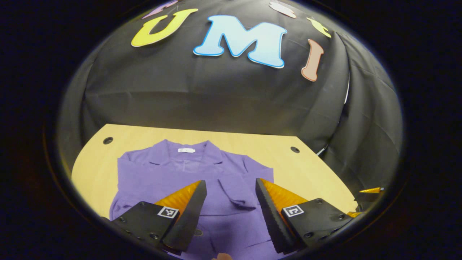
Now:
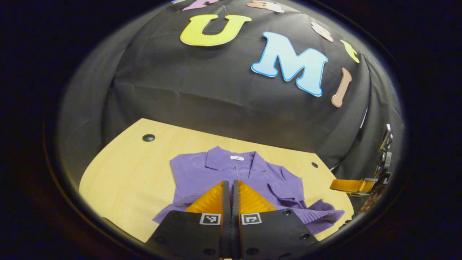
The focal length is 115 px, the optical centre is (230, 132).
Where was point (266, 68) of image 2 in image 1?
[210, 48]
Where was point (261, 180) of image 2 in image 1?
[212, 175]
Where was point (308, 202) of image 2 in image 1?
hidden
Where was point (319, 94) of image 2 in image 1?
[280, 66]
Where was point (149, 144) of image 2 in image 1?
[108, 147]
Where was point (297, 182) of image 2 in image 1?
[265, 174]
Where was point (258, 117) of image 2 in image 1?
[211, 102]
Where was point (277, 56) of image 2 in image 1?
[222, 35]
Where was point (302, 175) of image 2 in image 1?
[276, 164]
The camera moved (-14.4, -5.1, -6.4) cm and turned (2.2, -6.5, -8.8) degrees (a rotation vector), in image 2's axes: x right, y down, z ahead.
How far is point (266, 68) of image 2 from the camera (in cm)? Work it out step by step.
Same point in image 1: (210, 48)
Lens distortion: too large to triangulate
Estimated depth ≈ 42.7 cm
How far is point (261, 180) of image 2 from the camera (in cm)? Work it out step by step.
Same point in image 1: (212, 175)
Lens distortion: too large to triangulate
Estimated depth ≈ 35.0 cm
